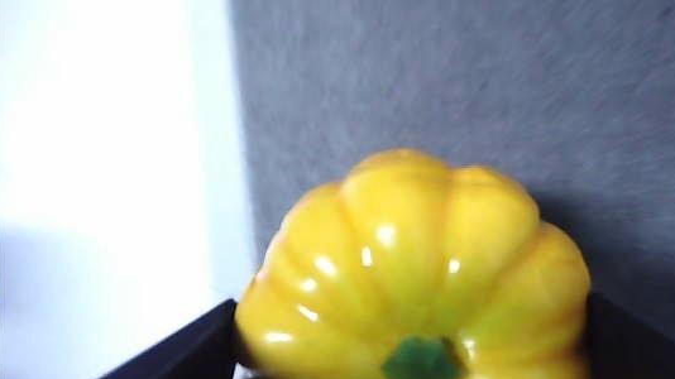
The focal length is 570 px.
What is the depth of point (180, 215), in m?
0.199
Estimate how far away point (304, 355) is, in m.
0.106
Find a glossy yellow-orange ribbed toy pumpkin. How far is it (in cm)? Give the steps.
Location: (420, 364)
Edges: (235, 317), (584, 317)
Size in the image = 584 − 235 = 349 px
Real size ≈ 7.0 cm
Depth = focal length × real size / size in the image = 570 × 7.0 / 349 = 11.4 cm
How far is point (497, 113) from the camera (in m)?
0.188
